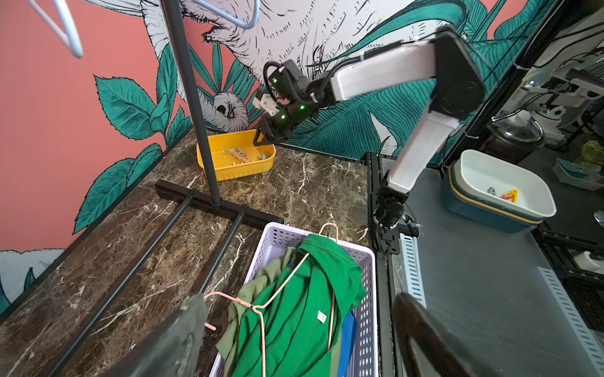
<question>What is the true 3D distance from the surface at 99,27 to the surface at 229,183? (Unit: mm) Use a full sentence.</question>
<answer>distance from the surface at 99,27 to the surface at 229,183 is roughly 472 mm</answer>
<question>Seen from the camera, which is farther off, the surface at 534,28 or the surface at 318,96? Use a full sentence.</question>
<answer>Between the surface at 534,28 and the surface at 318,96, the greater distance from the camera belongs to the surface at 534,28.</answer>
<question>What is the depth value of the surface at 229,183? (Unit: mm) Use a full sentence.</question>
<answer>From the look of it, the surface at 229,183 is 682 mm from the camera.</answer>
<question>Is the camera more than 300 mm away from the surface at 99,27? Write 1 for yes and 0 for no.</question>
<answer>1</answer>
<question>What's the depth to the surface at 499,195? (Unit: mm) Use a full sentence.</question>
<answer>The image puts the surface at 499,195 at a depth of 672 mm.</answer>
<question>At what distance from the camera does the surface at 310,254 appear? (Unit: mm) Use a full sentence.</question>
<answer>The z-distance from the camera to the surface at 310,254 is 420 mm.</answer>
<question>What is the depth value of the surface at 90,315? (Unit: mm) Use a full sentence.</question>
<answer>The surface at 90,315 lies at roughly 395 mm from the camera.</answer>
<question>distance between the surface at 310,254 and the surface at 90,315? (Unit: mm) Use a full sentence.</question>
<answer>The surface at 310,254 and the surface at 90,315 are 426 mm apart.</answer>
